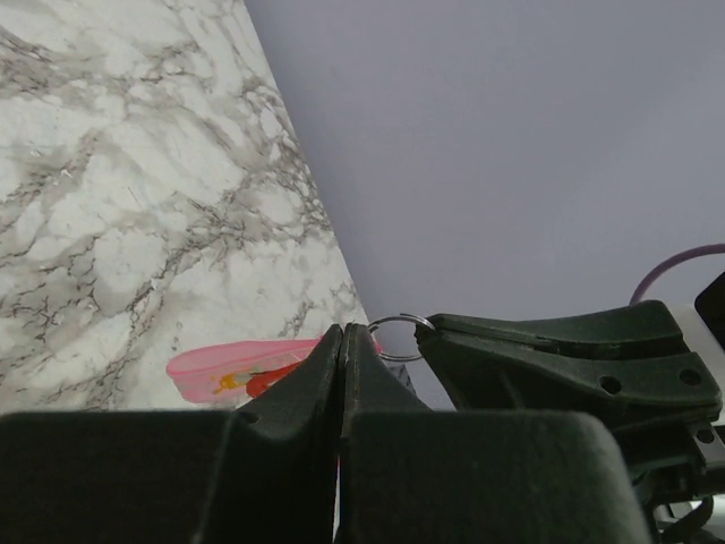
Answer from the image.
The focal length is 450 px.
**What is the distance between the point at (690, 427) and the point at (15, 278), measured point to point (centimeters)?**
33.8

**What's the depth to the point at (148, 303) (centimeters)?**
31.7

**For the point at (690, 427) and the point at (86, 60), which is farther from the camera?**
point at (86, 60)

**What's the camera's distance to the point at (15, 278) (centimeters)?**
23.8

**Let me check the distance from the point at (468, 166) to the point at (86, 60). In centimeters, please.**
48.1

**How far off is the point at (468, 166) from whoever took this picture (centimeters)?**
64.9

